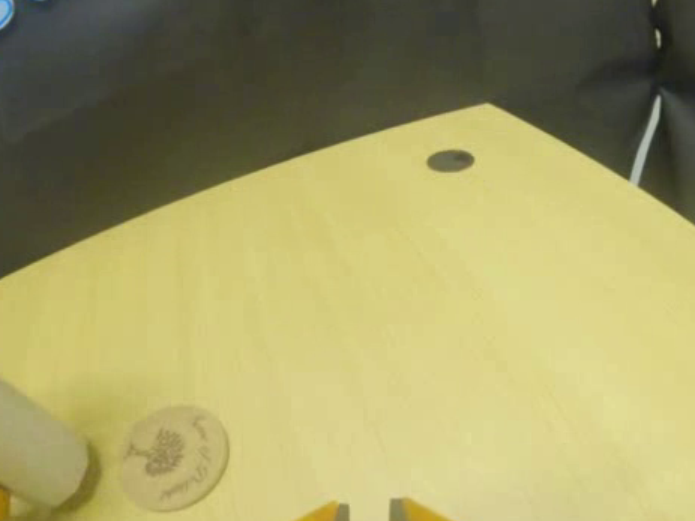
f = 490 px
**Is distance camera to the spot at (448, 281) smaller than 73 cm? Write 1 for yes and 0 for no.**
1

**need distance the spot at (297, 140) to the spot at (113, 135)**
About 24.6 cm, straight-line.

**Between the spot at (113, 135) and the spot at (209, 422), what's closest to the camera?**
The spot at (209, 422) sits closer.

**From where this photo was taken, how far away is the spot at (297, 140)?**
Approximately 62.8 cm.

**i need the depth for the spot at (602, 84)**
It's 59.5 cm away.

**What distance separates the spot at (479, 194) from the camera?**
I'd estimate 47.0 cm.

